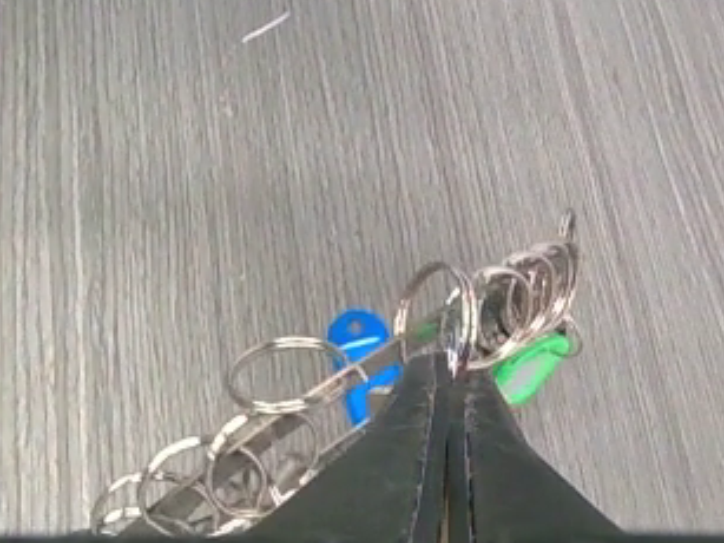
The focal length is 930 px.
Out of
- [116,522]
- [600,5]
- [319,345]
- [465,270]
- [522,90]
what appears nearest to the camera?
[116,522]

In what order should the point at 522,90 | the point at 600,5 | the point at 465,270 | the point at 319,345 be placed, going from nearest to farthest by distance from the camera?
the point at 319,345 → the point at 465,270 → the point at 522,90 → the point at 600,5

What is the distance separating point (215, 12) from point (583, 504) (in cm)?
31.4

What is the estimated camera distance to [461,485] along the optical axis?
9.5 cm

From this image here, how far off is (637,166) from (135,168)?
196 mm

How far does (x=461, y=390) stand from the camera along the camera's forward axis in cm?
13.0

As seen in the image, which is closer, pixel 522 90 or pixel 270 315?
pixel 270 315

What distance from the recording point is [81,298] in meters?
0.315

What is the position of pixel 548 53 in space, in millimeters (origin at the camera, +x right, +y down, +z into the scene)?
(79, -93, 387)

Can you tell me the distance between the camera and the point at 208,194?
1.106 ft

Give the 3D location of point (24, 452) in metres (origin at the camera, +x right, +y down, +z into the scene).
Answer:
(-0.102, 0.055, 0.294)

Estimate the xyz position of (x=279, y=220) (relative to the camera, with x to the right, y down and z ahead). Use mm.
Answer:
(-29, -18, 337)

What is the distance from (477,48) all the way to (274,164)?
0.102 m

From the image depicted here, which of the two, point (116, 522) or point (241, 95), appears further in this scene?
point (241, 95)

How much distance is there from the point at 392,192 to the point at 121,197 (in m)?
0.096

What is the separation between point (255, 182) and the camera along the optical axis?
34.2 cm

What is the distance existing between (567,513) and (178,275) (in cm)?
25.3

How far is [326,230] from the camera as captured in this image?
339mm

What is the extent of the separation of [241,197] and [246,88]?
4.6 centimetres

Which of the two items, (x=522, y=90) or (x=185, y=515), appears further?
(x=522, y=90)

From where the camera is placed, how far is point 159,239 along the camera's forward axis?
12.89 inches

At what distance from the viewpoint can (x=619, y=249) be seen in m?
0.355

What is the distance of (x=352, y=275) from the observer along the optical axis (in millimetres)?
333
